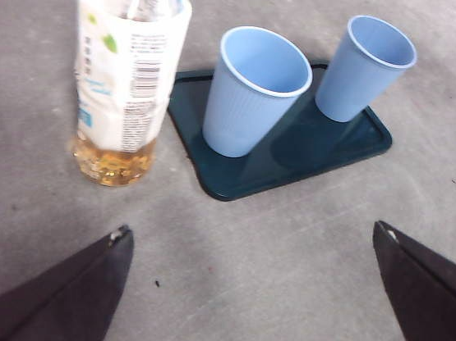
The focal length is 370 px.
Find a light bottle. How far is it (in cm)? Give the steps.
Location: (128, 70)
Opposite edges: (75, 65), (176, 68)
Size in pixels = √((176 - 75)² + (68 - 65)²) = 101 px
Actual size ≈ 6.2 cm
Depth = focal length · actual size / size in pixels = 370 · 6.2 / 101 = 22.7 cm
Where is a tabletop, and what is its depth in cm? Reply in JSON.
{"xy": [297, 243], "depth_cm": 35.2}
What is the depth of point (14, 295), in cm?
8.1
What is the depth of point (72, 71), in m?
0.377
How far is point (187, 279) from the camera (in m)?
0.297
